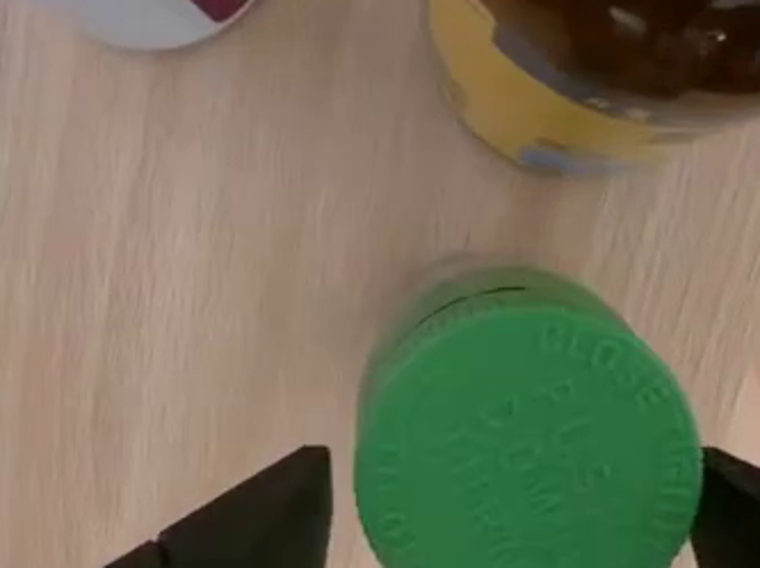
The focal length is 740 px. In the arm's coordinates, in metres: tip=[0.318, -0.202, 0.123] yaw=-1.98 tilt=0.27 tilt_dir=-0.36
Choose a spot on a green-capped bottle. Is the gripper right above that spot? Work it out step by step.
Green-capped bottle: at (526, 480)
Where the gripper would land: (519, 472)
Gap right in the picture ≈ -0.001 m
Gap up in the picture ≈ 0.004 m
Picture right, in the arm's axes = (cos(yaw), sin(yaw)) = (cos(-1.98), sin(-1.98)) = (-0.398, -0.917)
Picture up, in the arm's axes = (-sin(yaw), cos(yaw)) = (0.917, -0.398)
Move = gap right · picture right + gap up · picture up = -0.001 · (-0.398, -0.917) + 0.004 · (0.917, -0.398) = (0.004, -0.001) m
New position = tip + move = (0.318, -0.202) + (0.004, -0.001) = (0.322, -0.203) m
Length of the move = √(0.004² + (-0.001)²) = 0.004 m
Lined up (within 0.02 m)? 0.004 < 0.02, so yes
